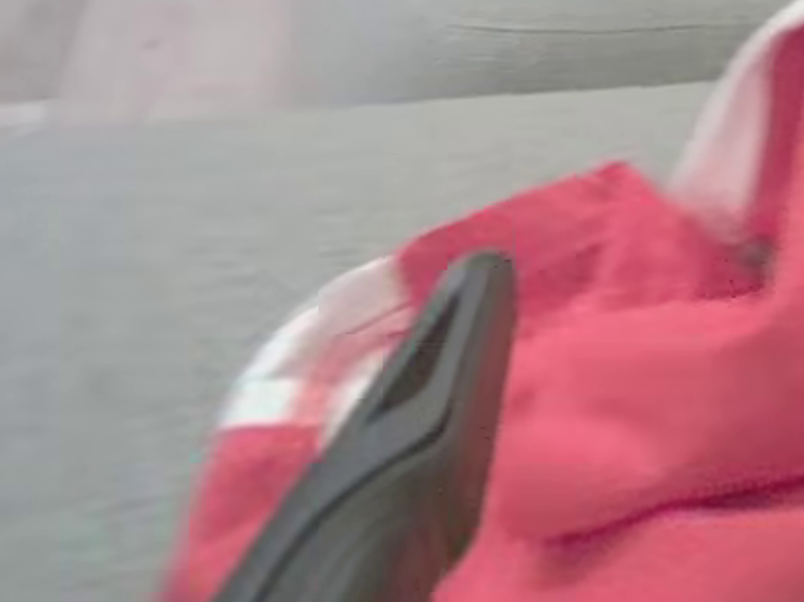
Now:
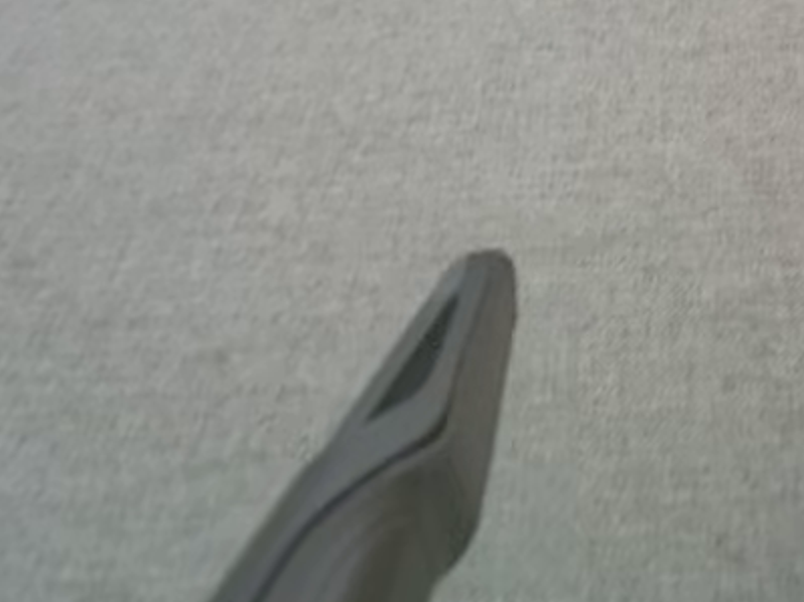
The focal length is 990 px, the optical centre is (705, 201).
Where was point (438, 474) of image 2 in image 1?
on the gripper
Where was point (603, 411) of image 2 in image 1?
out of view
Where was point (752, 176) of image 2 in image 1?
out of view
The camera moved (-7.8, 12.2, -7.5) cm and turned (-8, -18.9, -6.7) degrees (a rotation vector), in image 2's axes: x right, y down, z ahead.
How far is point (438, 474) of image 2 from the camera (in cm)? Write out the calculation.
In image 1: it moves with the camera, so can't triangulate
Estimated depth ≈ 8.0 cm
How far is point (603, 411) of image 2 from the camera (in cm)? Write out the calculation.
In image 1: out of view, so can't triangulate
Estimated depth ≈ 14.5 cm
